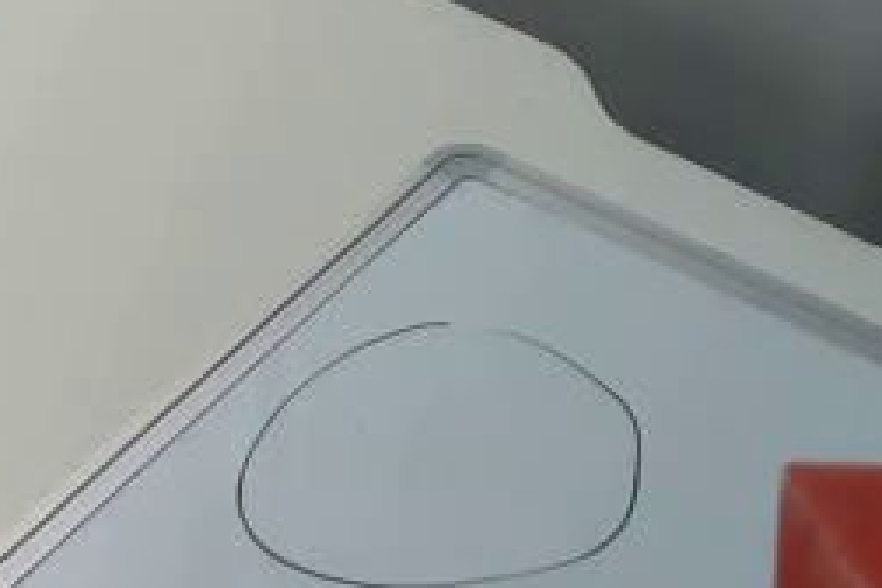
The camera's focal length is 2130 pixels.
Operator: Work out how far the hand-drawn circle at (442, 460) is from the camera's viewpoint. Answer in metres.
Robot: 0.719 metres
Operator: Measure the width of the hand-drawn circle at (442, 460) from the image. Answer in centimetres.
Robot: 13.3 centimetres
